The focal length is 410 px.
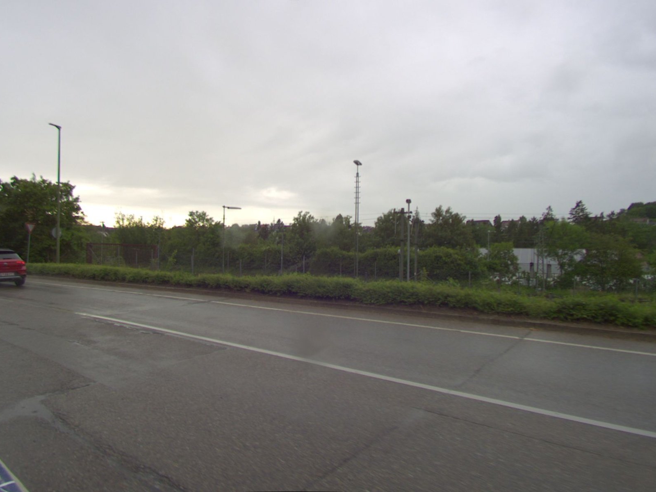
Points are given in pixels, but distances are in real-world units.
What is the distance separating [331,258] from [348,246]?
718cm

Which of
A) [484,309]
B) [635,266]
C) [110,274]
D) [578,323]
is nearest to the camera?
[578,323]

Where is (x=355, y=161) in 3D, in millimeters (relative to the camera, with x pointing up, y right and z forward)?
(7790, 2529, 39207)

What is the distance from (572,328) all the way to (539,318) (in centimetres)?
76

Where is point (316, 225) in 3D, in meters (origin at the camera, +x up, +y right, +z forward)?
(3.60, -2.16, 73.13)

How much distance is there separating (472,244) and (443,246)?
4.72 m

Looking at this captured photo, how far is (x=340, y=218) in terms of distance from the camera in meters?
70.1

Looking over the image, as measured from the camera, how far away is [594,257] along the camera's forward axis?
160ft

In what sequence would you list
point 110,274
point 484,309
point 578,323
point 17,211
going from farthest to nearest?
1. point 17,211
2. point 110,274
3. point 484,309
4. point 578,323

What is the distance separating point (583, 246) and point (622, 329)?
49.6 meters

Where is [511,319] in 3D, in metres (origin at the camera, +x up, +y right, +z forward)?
(-1.37, 3.48, 8.10)

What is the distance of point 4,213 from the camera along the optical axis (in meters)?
27.3

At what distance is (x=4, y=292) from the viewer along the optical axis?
13.9 m

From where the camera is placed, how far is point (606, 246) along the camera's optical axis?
48.1 meters

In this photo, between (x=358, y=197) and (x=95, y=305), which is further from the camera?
(x=358, y=197)

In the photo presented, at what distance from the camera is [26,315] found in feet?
28.9

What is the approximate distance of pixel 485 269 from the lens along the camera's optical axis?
52.9m

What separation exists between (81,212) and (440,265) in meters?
41.3

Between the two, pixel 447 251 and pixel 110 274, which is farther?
pixel 447 251

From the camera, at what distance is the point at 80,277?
1822 cm

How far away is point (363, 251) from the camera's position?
6590cm

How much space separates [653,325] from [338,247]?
61.5m

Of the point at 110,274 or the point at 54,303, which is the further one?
the point at 110,274
